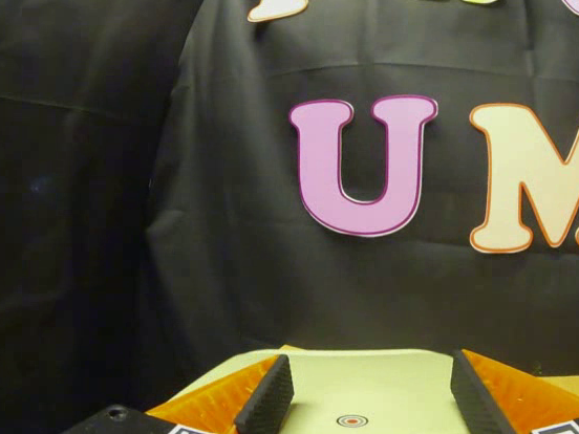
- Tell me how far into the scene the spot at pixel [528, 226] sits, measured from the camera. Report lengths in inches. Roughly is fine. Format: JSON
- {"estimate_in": 18}
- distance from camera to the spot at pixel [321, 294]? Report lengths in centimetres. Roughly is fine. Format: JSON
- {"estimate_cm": 71}
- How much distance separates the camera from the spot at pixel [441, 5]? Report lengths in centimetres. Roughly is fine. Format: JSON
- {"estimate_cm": 51}
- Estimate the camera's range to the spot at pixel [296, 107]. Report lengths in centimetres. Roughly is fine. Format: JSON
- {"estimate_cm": 67}
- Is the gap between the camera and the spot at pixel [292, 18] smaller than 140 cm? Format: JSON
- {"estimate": true}
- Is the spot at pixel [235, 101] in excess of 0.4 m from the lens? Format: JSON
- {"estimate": true}
